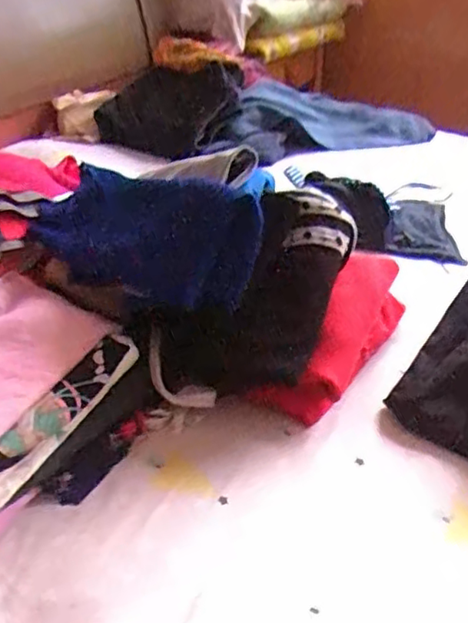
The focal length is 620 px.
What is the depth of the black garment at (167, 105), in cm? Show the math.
Edges: (117, 146), (224, 65)
Real size ≈ 34.6 cm
Apparent size = √((224 - 117)² + (146 - 65)²) = 134 px
Depth = focal length · real size / apparent size = 620 · 34.6 / 134 = 160.1 cm
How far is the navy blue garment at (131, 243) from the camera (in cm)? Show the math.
Edges: (28, 234), (255, 262)
Real size ≈ 29.8 cm
Apparent size = √((255 - 28)² + (262 - 234)²) = 229 px
Depth = focal length · real size / apparent size = 620 · 29.8 / 229 = 80.7 cm
